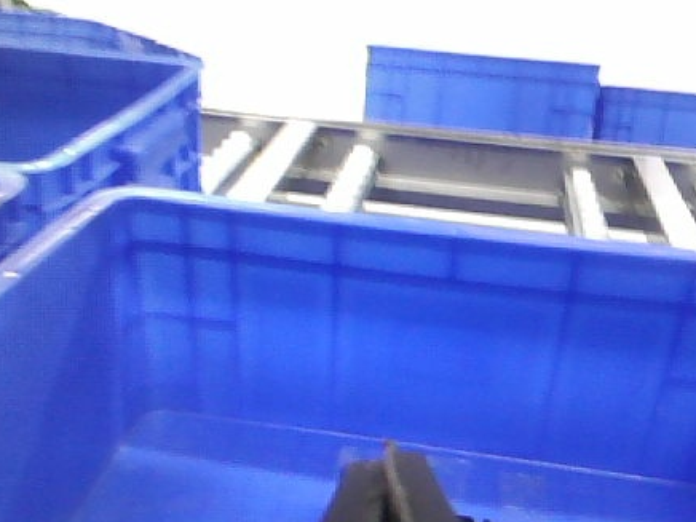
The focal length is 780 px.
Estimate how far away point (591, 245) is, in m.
0.445
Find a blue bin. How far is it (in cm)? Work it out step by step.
Pixel: (415, 87)
Opposite edges: (368, 83), (594, 102)
Apparent size = sqrt((594 - 368)^2 + (102 - 83)^2) = 227 px
Actual size: about 41.0 cm
Depth = focal length * actual size / apparent size = 780 * 41.0 / 227 = 140.9 cm
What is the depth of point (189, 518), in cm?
46.4
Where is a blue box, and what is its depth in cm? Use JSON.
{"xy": [656, 118], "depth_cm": 168.1}
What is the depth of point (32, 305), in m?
0.391
